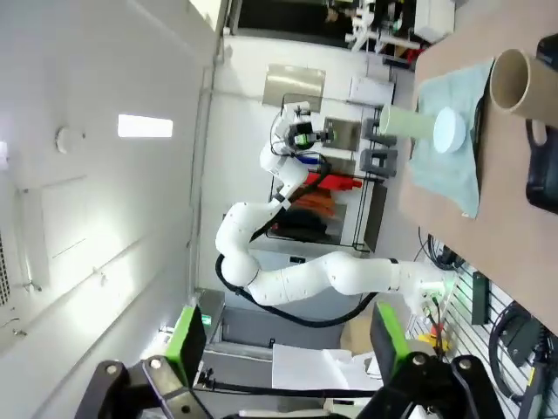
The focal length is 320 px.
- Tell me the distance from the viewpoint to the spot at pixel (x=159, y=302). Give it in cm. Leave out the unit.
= 329
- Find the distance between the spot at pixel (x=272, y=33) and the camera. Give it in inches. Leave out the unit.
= 149
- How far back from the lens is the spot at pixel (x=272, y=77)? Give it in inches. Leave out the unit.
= 155
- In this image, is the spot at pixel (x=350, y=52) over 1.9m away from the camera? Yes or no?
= yes
